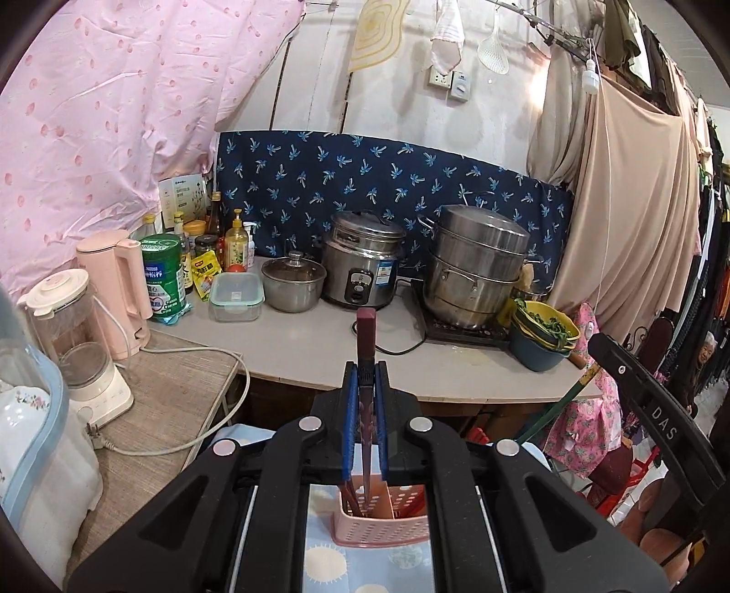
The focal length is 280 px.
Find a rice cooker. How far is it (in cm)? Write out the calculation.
Location: (363, 250)
Endpoints: (322, 254), (398, 264)
Size in the image = √((398 − 322)² + (264 − 254)²) = 77 px
Actual size ≈ 22.6 cm
Depth = focal length × actual size ÷ size in the image = 280 × 22.6 ÷ 77 = 82.2 cm
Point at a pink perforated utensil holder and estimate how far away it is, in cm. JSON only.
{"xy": [381, 530], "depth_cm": 25.2}
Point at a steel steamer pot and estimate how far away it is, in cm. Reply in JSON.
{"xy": [477, 256], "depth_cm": 67.5}
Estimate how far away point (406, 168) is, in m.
0.918
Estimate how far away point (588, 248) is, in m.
0.875
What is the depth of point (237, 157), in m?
0.899
